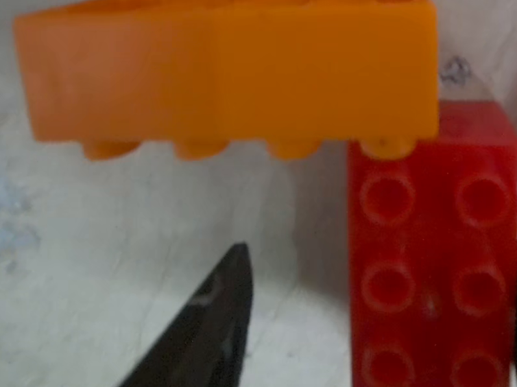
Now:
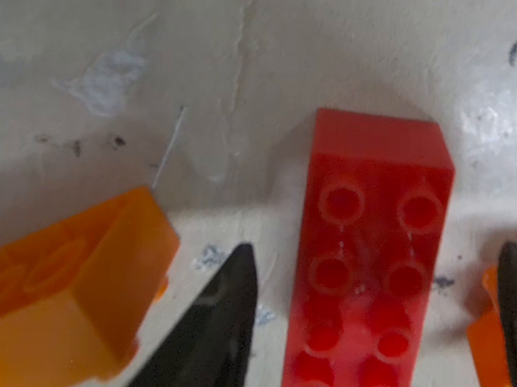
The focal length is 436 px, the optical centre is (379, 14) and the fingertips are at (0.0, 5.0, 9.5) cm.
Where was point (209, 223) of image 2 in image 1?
[469, 29]
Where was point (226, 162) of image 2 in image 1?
out of view
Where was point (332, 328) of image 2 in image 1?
out of view
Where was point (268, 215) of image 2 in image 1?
out of view
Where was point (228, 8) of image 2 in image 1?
out of view
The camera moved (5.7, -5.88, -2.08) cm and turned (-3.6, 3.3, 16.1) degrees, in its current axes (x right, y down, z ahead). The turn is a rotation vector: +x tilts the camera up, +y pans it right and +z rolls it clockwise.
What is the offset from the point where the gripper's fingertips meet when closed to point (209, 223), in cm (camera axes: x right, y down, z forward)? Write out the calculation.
Match in image 1: (469, 29)
Lens distortion: small
Without the rotation = (469, 29) rotated by (3.6, -3.3, -16.1) degrees = (440, -20)
Disparity in y = -20 - 223 = -243 px
Pixels from centre = -20 - 14 = -34 px
Depth = (focal length * move down - pixels from centre * move ahead) / disparity = (436 * (-5.88) - (-34) * (-2.08)) / (-243) = (-2563.68 - 70.72) / (-243) = -2634.4 / (-243) = 10.8 cm
Right of the camera ≈ -4.2 cm
Down from the camera ≈ 4.9 cm
From the fingertips = (right, down, depth) - fingertips = (-4.2, 4.9, 10.8) - (0.0, 5.0, 9.5) = (-4.2, -0.1, 1.3) cm
Between the fingers? maybe
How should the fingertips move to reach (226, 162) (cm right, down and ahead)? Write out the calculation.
Match in image 1: out of view, so can't triangulate
Estimated depth ≈ 11.0 cm
Right of the camera ≈ -3.8 cm
Down from the camera ≈ 3.5 cm
From the fingertips = (right, down, depth) - fingertips = (-3.8, 3.5, 11.0) - (0.0, 5.0, 9.5) = (-3.8, -1.5, 1.5) cm
Between the fingers? no
